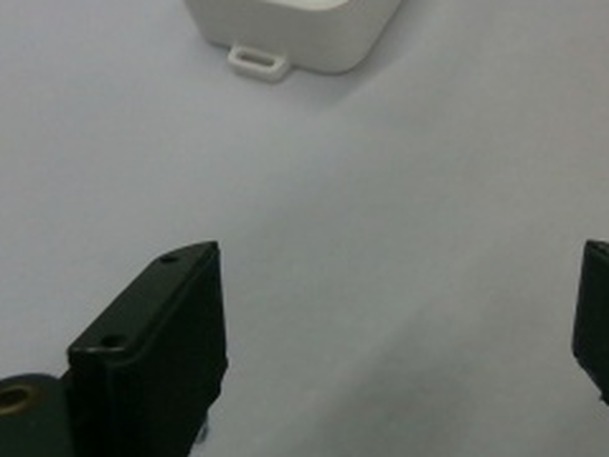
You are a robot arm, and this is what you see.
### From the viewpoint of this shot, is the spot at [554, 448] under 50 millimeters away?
No.

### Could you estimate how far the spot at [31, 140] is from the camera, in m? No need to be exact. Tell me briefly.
The spot at [31, 140] sits 0.21 meters from the camera.

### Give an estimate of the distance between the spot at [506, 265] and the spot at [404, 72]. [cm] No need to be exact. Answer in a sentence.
The actual distance between the spot at [506, 265] and the spot at [404, 72] is close to 8 centimeters.

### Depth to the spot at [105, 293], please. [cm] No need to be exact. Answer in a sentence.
From the lens, the spot at [105, 293] is about 17 centimeters away.

